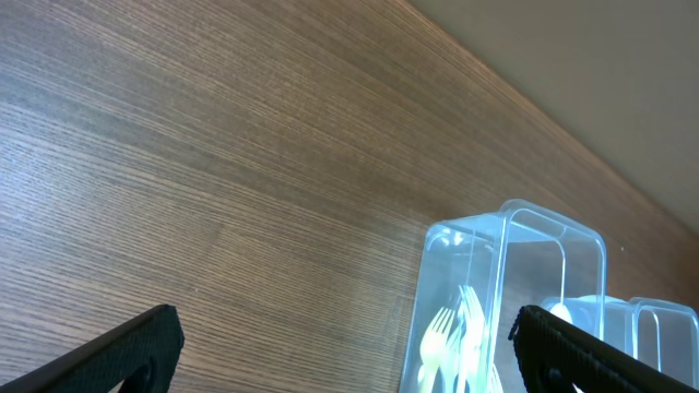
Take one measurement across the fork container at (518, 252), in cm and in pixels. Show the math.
Physical size ~ 15.9 cm
Opposite edges: (415, 295), (603, 297)
Size in pixels = sqrt((603 - 415)**2 + (297 - 295)**2) = 188 px
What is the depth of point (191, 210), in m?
0.250
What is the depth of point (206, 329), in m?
0.246
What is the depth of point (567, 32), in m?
0.343
